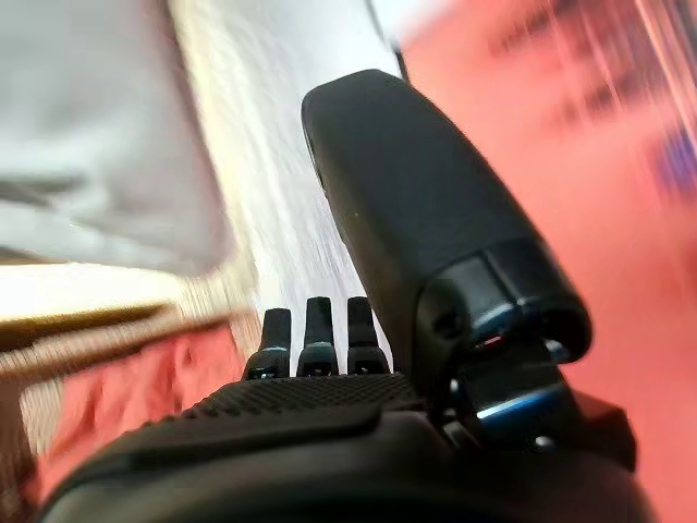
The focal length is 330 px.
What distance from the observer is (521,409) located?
2.05 inches

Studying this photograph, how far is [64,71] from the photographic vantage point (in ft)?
1.056

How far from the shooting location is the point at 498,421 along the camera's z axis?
0.170ft

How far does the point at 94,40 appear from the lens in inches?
13.12

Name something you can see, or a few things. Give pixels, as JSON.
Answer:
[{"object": "red garment", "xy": [120, 392]}]

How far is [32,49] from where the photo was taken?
0.972ft

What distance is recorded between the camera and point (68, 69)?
12.75 inches
